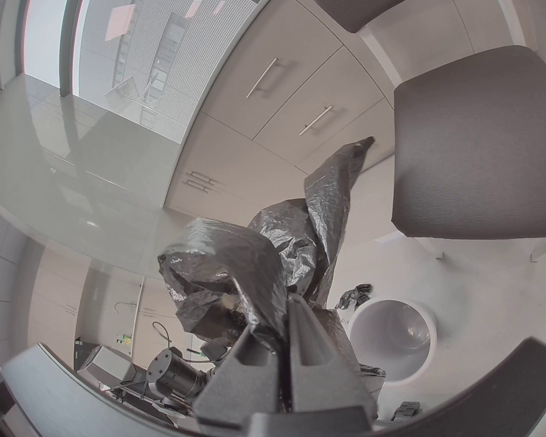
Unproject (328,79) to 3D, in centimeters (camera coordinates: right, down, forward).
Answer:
(16.3, -40.8, 42.1)

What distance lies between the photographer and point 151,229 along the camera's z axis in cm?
99.0

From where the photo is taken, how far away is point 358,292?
2.006ft

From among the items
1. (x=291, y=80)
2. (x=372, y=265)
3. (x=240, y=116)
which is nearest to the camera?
(x=291, y=80)

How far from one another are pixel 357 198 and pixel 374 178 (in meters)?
0.13

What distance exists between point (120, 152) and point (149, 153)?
0.702 ft

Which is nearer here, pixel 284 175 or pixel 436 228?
pixel 436 228

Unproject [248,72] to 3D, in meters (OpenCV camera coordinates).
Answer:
(-0.076, -0.421, 0.416)

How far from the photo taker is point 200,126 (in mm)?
587

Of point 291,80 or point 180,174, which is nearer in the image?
point 291,80

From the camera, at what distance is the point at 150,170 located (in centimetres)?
109.0

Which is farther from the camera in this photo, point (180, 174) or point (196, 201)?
point (196, 201)

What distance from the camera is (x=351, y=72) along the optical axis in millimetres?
391

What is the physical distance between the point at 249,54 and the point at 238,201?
0.75 meters

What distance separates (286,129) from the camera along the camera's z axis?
1.953 feet

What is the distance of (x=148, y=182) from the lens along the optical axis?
41.65 inches

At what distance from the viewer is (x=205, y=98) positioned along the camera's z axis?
48.8 centimetres

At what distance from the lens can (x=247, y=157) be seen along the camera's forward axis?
72.8cm

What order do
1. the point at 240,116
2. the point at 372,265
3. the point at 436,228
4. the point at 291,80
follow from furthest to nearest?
1. the point at 372,265
2. the point at 240,116
3. the point at 291,80
4. the point at 436,228

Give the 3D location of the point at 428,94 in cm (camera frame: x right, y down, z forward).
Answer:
(30.6, -23.9, 22.3)

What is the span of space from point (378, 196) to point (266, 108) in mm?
605

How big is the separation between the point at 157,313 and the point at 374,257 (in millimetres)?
2485

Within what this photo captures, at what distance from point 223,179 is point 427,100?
2.737 feet
